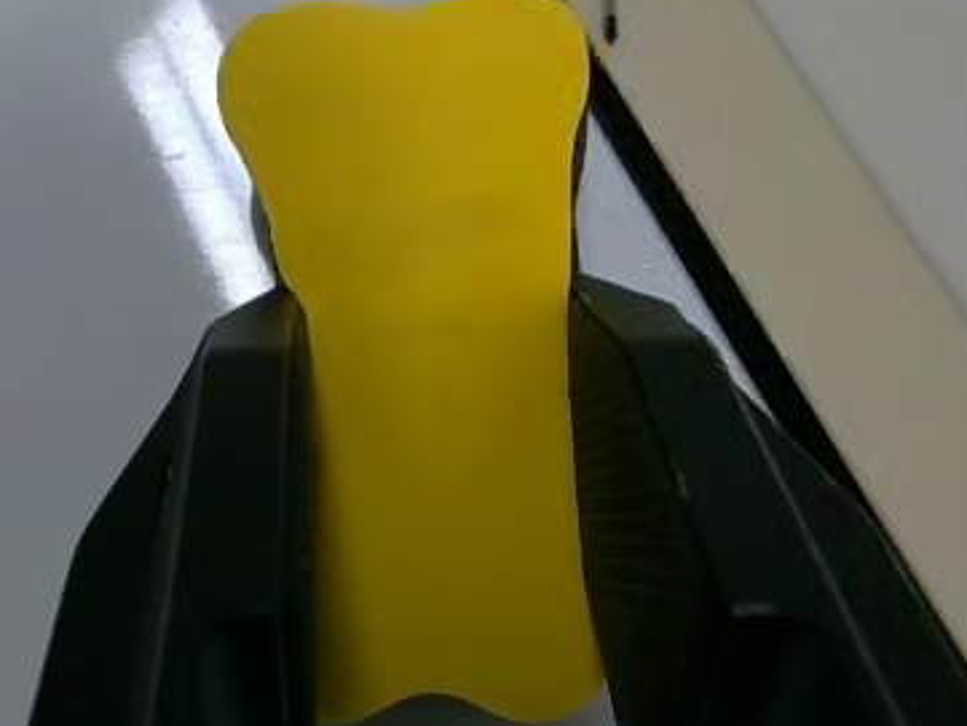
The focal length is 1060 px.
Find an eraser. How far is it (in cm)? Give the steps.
Location: (424, 309)
Edges: (401, 6), (419, 694)
Size in pixels = sqrt((419 - 401)**2 + (694 - 6)**2) = 688 px
Actual size ~ 6.1 cm
Distance from the camera = focal length * actual size / size in pixels = 1060 * 6.1 / 688 = 9.4 cm
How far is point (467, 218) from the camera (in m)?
0.095
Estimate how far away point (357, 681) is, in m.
0.089
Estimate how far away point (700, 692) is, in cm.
6.4
